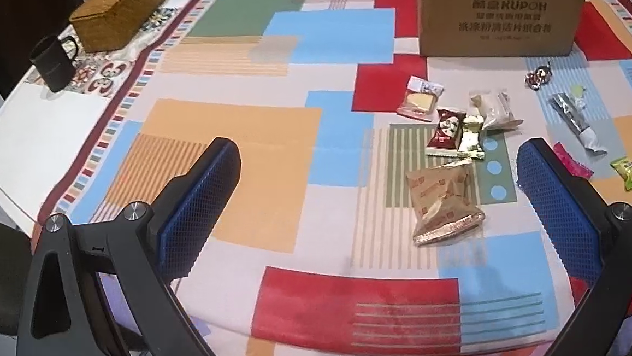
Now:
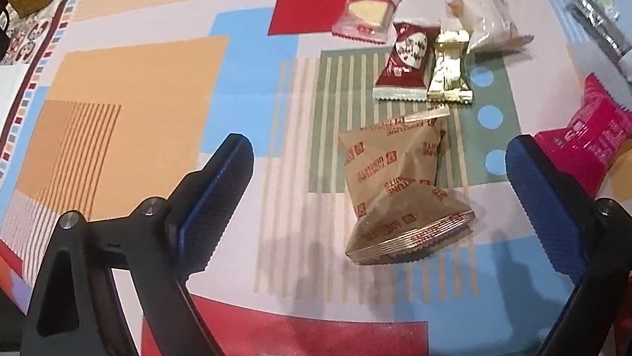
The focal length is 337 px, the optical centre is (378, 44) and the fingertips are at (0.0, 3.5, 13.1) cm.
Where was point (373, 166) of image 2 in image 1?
[431, 188]
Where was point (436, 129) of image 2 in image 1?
[464, 170]
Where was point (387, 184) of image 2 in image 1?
[440, 196]
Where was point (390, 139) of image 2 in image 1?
[440, 174]
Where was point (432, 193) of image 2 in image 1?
[463, 202]
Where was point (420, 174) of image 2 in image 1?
[457, 192]
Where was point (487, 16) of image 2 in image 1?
[495, 107]
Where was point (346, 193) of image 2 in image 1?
[409, 207]
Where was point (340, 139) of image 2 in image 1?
[406, 176]
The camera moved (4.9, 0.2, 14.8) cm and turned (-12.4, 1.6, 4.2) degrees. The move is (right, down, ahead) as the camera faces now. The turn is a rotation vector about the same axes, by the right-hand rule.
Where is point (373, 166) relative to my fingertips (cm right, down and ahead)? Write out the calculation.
Same point in image 1: (431, 188)
Lens distortion: too large to triangulate
Depth ~ 16.2 cm
Right of the camera ~ -0.3 cm
Down from the camera ~ 6.1 cm
From the fingertips = (right, down, depth) - fingertips = (-0.3, 6.1, 16.2) - (0.0, 3.5, 13.1) = (-0.3, 2.6, 3.1) cm
If I closed now, would that point be between the fingertips? no
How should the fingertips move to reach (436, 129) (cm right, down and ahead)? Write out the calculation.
Same point in image 1: (464, 170)
Lens distortion: too large to triangulate
Depth ~ 17.2 cm
Right of the camera ~ 3.1 cm
Down from the camera ~ 4.5 cm
From the fingertips = (right, down, depth) - fingertips = (3.1, 4.5, 17.2) - (0.0, 3.5, 13.1) = (3.1, 1.0, 4.1) cm
If I closed now, would that point be between the fingertips? no
